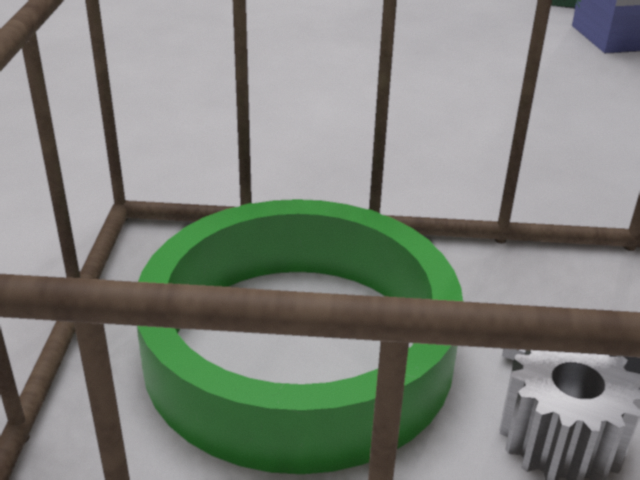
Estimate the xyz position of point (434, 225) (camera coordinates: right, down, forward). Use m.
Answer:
(0.041, -0.005, 0.298)

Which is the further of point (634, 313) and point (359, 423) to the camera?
point (359, 423)

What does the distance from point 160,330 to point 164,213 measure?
86 mm

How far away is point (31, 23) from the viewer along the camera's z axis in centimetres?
20.7

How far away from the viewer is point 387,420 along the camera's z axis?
13.1cm

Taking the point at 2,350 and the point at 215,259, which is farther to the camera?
the point at 215,259

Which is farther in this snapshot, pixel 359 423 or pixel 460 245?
pixel 460 245

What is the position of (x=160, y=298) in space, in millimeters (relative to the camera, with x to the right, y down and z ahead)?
(-23, 8, 120)

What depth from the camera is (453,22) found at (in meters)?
0.475

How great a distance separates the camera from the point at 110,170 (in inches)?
11.58

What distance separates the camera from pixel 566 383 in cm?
22.6

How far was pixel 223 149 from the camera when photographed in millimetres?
351

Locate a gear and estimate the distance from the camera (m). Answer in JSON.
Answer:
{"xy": [567, 422], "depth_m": 0.204}

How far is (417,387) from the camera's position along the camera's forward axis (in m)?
0.214

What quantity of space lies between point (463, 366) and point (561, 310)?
0.133m

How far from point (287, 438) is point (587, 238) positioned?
144 millimetres

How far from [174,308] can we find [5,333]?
15.7 centimetres

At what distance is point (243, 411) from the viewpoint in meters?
0.205
